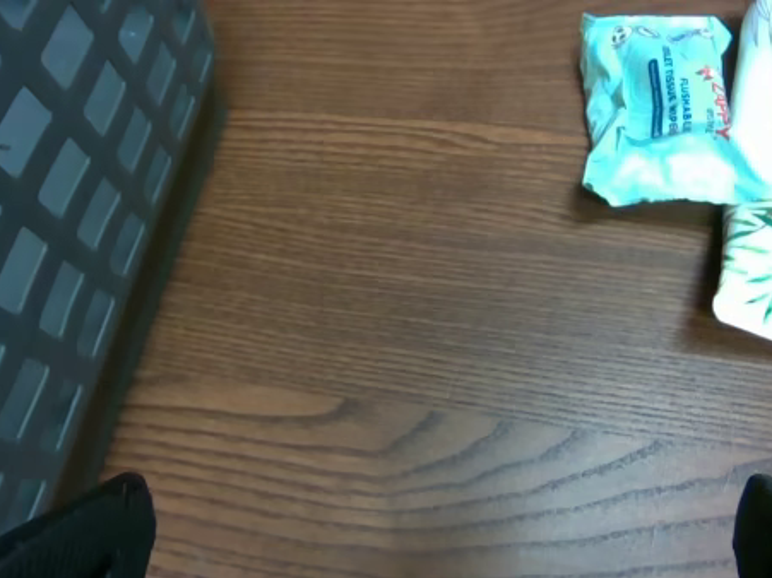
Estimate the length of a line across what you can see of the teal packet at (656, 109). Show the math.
Physical span ≈ 6.8 cm
Edges: (587, 111), (727, 107)
Span in pixels = √((727 - 587)² + (111 - 107)²) = 140 px
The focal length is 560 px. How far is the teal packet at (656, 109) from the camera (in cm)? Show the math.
Distance from the camera = focal length × physical span / span in pixels = 560 × 6.8 / 140 = 27.2 cm
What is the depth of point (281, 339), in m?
0.265
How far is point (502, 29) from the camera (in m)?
0.333
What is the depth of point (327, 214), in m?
0.291
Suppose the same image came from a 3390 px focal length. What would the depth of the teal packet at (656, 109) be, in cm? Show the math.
Distance from the camera = focal length × physical span / span in pixels = 3390 × 6.8 / 140 = 164.7 cm
